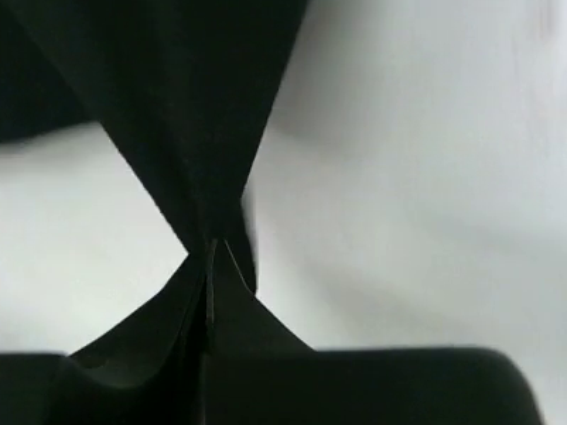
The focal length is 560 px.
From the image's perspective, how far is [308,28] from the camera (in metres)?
0.23

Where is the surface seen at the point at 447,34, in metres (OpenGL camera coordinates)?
(0.060, 0.066, -0.207)

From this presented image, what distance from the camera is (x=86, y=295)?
0.32 metres

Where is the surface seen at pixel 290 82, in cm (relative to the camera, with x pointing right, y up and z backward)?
(0.3, 5.7, -24.1)

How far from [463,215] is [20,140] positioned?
26.4 cm

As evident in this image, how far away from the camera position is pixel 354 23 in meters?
0.22

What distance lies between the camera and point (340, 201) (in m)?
0.23

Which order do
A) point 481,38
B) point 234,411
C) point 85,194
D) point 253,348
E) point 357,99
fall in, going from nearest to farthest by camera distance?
1. point 234,411
2. point 253,348
3. point 481,38
4. point 357,99
5. point 85,194

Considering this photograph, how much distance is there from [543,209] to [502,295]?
0.112 feet

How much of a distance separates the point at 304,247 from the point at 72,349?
177 mm

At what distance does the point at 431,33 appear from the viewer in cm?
20.9

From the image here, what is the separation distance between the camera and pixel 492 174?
0.673ft

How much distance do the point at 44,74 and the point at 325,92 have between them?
0.18 m

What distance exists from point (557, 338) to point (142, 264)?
7.66 inches

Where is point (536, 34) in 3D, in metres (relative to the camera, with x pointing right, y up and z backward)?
(0.086, 0.061, -0.193)

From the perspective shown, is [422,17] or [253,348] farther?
[422,17]

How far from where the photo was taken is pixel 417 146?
21.7 centimetres

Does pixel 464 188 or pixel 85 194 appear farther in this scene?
pixel 85 194

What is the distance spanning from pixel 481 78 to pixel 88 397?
7.66 inches

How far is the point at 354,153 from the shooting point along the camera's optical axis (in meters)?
0.23

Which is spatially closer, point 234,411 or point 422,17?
point 234,411

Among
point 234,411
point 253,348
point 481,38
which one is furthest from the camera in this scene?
point 481,38

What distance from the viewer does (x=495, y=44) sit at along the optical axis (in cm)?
20.0
